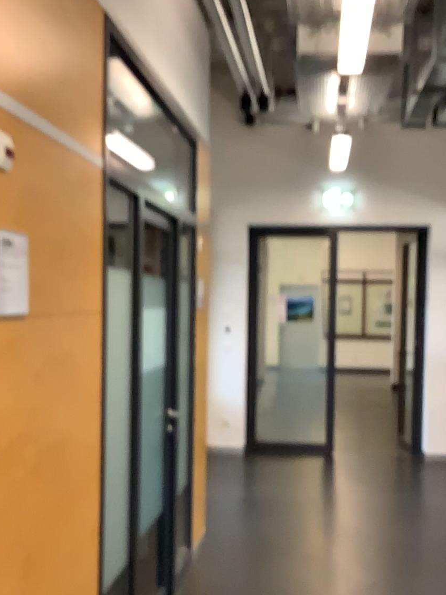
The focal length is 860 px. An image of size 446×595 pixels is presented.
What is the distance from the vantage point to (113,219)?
3785 mm

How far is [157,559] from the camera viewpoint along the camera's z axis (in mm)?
4367

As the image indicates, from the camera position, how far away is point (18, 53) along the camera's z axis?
219cm

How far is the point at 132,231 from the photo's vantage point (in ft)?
13.2

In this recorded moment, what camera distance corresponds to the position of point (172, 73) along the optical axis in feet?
13.6

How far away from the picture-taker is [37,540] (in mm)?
2388

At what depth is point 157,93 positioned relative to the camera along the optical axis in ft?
13.1

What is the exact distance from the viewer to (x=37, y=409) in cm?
237

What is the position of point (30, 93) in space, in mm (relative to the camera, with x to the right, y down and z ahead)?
(-508, -538, 2294)

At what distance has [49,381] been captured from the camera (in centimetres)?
249
